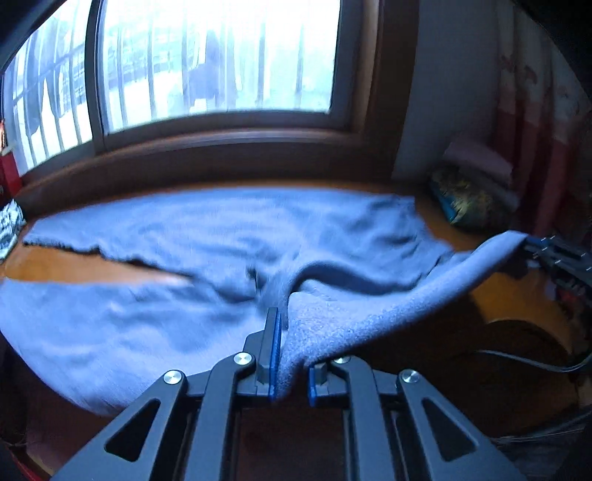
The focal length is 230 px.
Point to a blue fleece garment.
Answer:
(185, 236)

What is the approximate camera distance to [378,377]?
0.067 m

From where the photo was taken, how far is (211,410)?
4.8cm

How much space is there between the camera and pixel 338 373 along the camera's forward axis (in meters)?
0.071

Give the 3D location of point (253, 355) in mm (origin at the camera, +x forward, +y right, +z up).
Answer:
(76, -15, -38)

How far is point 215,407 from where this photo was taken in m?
0.049

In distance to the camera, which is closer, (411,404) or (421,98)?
(411,404)

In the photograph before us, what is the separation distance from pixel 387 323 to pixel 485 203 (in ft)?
1.590

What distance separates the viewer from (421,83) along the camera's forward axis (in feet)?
1.223

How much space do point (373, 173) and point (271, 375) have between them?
570 mm

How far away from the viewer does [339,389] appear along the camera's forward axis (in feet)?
0.211

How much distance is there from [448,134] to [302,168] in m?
0.426

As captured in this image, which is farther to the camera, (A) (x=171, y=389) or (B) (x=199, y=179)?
(B) (x=199, y=179)

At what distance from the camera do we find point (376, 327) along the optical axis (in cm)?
8.0

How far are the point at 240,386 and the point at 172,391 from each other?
2.3cm

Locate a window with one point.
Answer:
(222, 55)

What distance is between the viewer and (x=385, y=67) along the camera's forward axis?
1.155 ft

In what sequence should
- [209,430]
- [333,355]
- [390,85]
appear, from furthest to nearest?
1. [390,85]
2. [333,355]
3. [209,430]

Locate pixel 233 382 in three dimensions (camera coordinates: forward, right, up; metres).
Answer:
(0.061, -0.019, -0.041)
